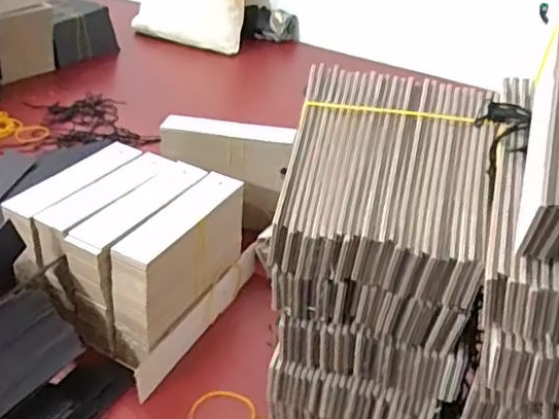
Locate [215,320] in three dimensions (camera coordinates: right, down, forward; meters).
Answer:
(-0.053, 0.091, 0.487)

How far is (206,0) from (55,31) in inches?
10.61

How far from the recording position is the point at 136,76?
0.959 meters

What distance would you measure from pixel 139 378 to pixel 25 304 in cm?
9.4

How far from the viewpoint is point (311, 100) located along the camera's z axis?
32.6cm

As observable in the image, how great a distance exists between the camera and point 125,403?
41.9 centimetres

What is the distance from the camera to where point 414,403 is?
0.312m

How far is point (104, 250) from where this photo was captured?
398 millimetres

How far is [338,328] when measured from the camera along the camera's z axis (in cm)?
30.7

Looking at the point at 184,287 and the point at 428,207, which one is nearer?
the point at 428,207

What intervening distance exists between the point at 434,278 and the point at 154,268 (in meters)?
0.199

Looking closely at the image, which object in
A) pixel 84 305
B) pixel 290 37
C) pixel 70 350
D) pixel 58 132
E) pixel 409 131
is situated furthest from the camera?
pixel 290 37

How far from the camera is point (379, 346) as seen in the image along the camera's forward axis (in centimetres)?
30.5

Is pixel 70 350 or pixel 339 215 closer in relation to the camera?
pixel 339 215

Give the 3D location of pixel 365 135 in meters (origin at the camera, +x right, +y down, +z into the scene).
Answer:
(0.044, -0.038, 0.307)

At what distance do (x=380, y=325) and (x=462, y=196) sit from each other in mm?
75

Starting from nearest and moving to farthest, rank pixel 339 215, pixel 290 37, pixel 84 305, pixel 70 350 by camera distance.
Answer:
pixel 339 215 → pixel 70 350 → pixel 84 305 → pixel 290 37

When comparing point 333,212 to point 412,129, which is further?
point 412,129

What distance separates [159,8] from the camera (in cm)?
106.7

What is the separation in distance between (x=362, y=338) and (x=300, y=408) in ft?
0.245

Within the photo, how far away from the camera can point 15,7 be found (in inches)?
32.00

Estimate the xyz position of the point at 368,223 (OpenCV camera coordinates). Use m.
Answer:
(0.039, 0.006, 0.265)

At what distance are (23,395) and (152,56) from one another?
77.5 centimetres
